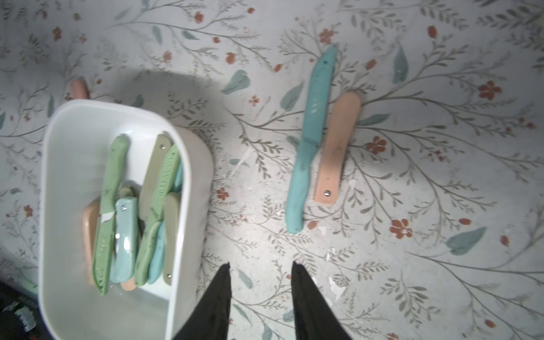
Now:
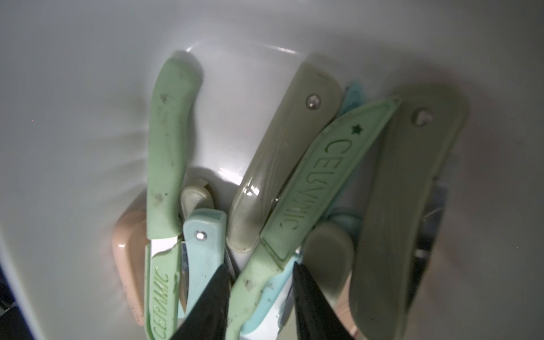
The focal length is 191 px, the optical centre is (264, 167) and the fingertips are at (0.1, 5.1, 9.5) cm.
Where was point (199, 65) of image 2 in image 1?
[129, 138]
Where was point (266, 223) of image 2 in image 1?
[151, 198]
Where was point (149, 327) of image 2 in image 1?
[94, 270]
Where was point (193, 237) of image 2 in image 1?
[120, 209]
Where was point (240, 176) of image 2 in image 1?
[142, 181]
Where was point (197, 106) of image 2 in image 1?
[128, 154]
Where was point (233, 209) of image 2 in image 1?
[140, 196]
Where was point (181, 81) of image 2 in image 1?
[120, 143]
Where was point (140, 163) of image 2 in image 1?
[101, 179]
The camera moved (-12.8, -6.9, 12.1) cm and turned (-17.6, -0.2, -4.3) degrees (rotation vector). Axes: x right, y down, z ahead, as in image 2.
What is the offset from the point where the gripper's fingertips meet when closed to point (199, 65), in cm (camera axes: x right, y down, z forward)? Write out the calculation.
In image 1: (129, 138)
Lens distortion: small
Corrected for the turn = (129, 138) rotated by (17.6, 0.2, 4.3) degrees = (120, 61)
Disparity in x = 120 - 199 = -79 px
Pixels from centre = 120 - 264 = -144 px
Depth = (focal length * move right - pixels from centre * move ahead) / disparity = (191 * (-12.8) - (-144) * 12.1) / (-79) = (-2444.8 - (-1742.4)) / (-79) = -702.4 / (-79) = 8.9 cm
Right of the camera: about -3.0 cm
Down from the camera: about -4.4 cm
Offset = (right, down, depth) - fingertips = (-3.0, -4.4, 8.9) - (0.1, 5.1, 9.5) = (-3.1, -9.5, -0.6) cm
Between the fingers? no
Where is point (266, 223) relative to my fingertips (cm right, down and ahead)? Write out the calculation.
In image 1: (151, 198)
Lens distortion: small
Corrected for the turn = (151, 198) rotated by (17.6, 0.2, 4.3) degrees = (152, 130)
Disparity in x = 152 - 266 = -114 px
Pixels from centre = 152 - 264 = -112 px
Depth = (focal length * move right - pixels from centre * move ahead) / disparity = (191 * (-12.8) - (-112) * 12.1) / (-114) = (-2444.8 - (-1355.2)) / (-114) = -1089.6 / (-114) = 9.6 cm
Right of the camera: about 0.1 cm
Down from the camera: about 2.6 cm
Offset = (right, down, depth) - fingertips = (0.1, 2.6, 9.6) - (0.1, 5.1, 9.5) = (0.0, -2.5, 0.1) cm
Between the fingers? no
